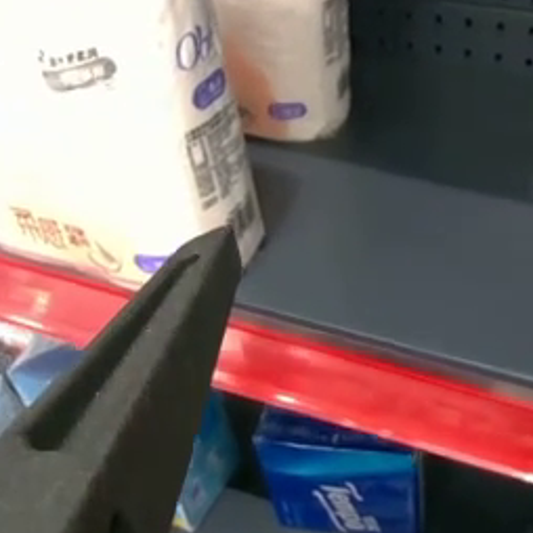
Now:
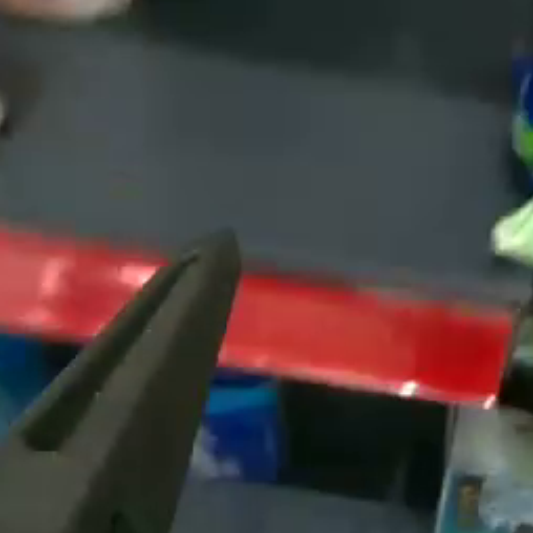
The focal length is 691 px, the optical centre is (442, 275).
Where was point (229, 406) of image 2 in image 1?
[374, 467]
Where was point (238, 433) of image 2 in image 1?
[382, 493]
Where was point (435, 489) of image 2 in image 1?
out of view
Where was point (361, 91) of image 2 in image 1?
[524, 212]
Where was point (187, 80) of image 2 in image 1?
[382, 197]
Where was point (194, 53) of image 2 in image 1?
[388, 173]
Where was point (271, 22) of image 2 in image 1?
[451, 147]
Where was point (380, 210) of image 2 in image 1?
out of view
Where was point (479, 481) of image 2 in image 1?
out of view
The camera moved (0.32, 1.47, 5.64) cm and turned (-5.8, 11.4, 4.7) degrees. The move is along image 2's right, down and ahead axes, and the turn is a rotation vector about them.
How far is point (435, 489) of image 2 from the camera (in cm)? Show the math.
Match in image 1: out of view, so can't triangulate
Depth by eye ~ 65.3 cm
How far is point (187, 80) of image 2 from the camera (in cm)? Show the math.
Match in image 1: (382, 197)
Lens distortion: small
With the camera's turn undone = (382, 197) rotated by (5.8, -11.4, -4.7) degrees = (227, 132)
Disparity in y = 132 - 80 = 52 px
Pixels from centre = 132 - 275 = -143 px
Depth = (focal length * move down - pixels from centre * move ahead) / disparity = (691 * 1.47 - (-143) * 5.64) / 52 = (1015.77 - (-806.52)) / 52 = 1822.29 / 52 = 35.0 cm
